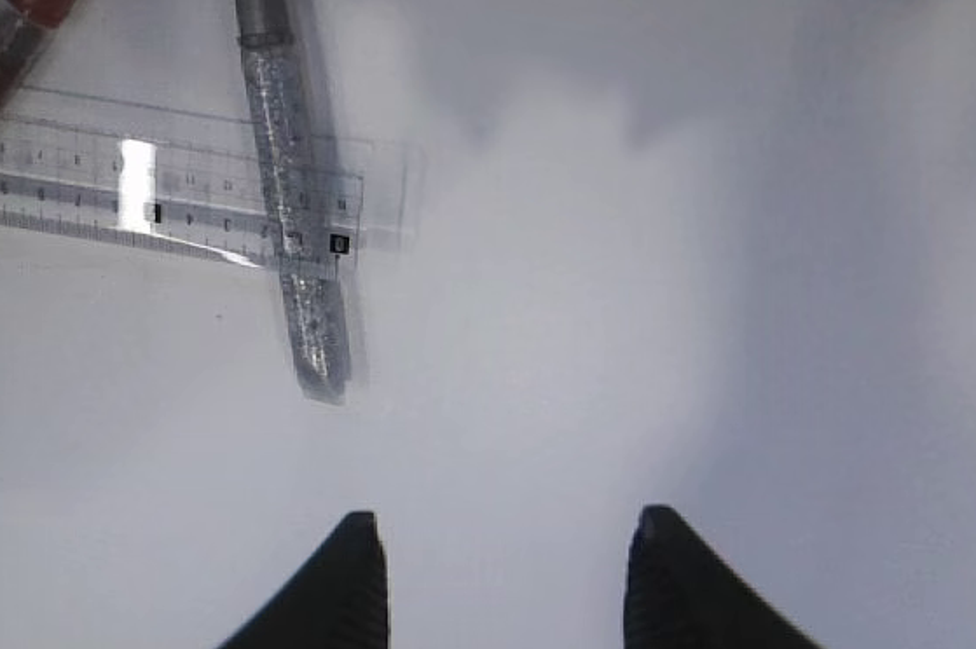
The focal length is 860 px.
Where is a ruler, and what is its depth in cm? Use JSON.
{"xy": [46, 173], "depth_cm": 23.3}
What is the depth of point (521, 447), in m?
0.260
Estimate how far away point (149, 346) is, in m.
0.257
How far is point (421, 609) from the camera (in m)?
0.283
